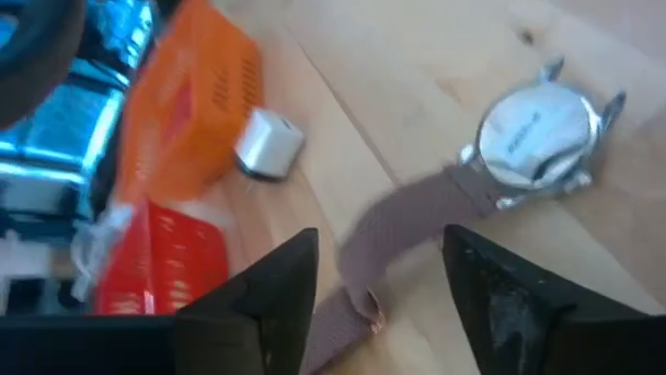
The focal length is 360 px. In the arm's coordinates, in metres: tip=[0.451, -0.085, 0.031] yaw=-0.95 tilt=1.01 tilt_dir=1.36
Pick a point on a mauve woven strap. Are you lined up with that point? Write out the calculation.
Mauve woven strap: at (451, 197)
Going straight down, the gripper lands at: (452, 253)
Gap right in the image ≈ 0.009 m
Gap up in the image ≈ 0.017 m
Image right, in the arm's axes = (cos(yaw), sin(yaw)) = (cos(-0.95), sin(-0.95)) = (0.582, -0.813)
Image up, in the arm's axes = (-sin(yaw), cos(yaw)) = (0.813, 0.582)
Move = gap right × image right + gap up × image up = 0.009 × (0.582, -0.813) + 0.017 × (0.813, 0.582) = (0.019, 0.003) m
Goal = tip + move = (0.451, -0.085) + (0.019, 0.003) = (0.470, -0.082) m
Length of the move = √(0.019² + 0.003²) = 0.019 m
Lined up (within 0.02 m)? 0.019 < 0.02, so yes
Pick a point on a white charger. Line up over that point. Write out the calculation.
White charger: at (271, 140)
Going straight down, the gripper lands at: (452, 253)
Gap right in the image ≈ -0.089 m
Gap up in the image ≈ 0.068 m
Image right, in the arm's axes = (cos(yaw), sin(yaw)) = (cos(-0.95), sin(-0.95)) = (0.582, -0.813)
Image up, in the arm's axes = (-sin(yaw), cos(yaw)) = (0.813, 0.582)
Move = gap right × image right + gap up × image up = -0.089 × (0.582, -0.813) + 0.068 × (0.813, 0.582) = (0.003, 0.112) m
Goal = tip + move = (0.451, -0.085) + (0.003, 0.112) = (0.454, 0.027) m
Length of the move = √(0.003² + 0.112²) = 0.112 m
Lined up before the move (within 0.02 m)? 0.112 ≥ 0.02, so no
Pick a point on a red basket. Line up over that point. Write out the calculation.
Red basket: at (169, 265)
Going straight down, the gripper lands at: (452, 253)
Gap right in the image ≈ -0.159 m
Gap up in the image ≈ 0.003 m
Image right, in the arm's axes = (cos(yaw), sin(yaw)) = (cos(-0.95), sin(-0.95)) = (0.582, -0.813)
Image up, in the arm's axes = (-sin(yaw), cos(yaw)) = (0.813, 0.582)
Move = gap right × image right + gap up × image up = -0.159 × (0.582, -0.813) + 0.003 × (0.813, 0.582) = (-0.090, 0.131) m
Goal = tip + move = (0.451, -0.085) + (-0.090, 0.131) = (0.361, 0.046) m
Length of the move = √((-0.090)² + 0.131²) = 0.159 m
Lined up before the move (within 0.02 m)? 0.159 ≥ 0.02, so no
